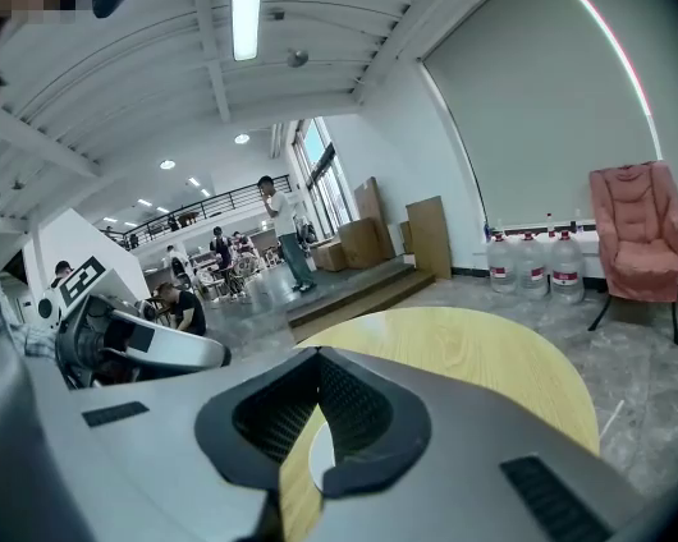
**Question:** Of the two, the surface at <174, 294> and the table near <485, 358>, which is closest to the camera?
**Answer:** The table near <485, 358>.

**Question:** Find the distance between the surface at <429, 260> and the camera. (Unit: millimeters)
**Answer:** Around 2398 mm.

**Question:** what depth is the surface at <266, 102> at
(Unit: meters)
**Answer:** Around 1.859 m.

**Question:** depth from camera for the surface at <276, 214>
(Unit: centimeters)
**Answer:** Around 239.9 cm.

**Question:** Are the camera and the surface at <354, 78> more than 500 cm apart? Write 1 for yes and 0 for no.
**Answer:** 0

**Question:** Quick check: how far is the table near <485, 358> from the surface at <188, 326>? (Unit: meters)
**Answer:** Around 2.491 m.

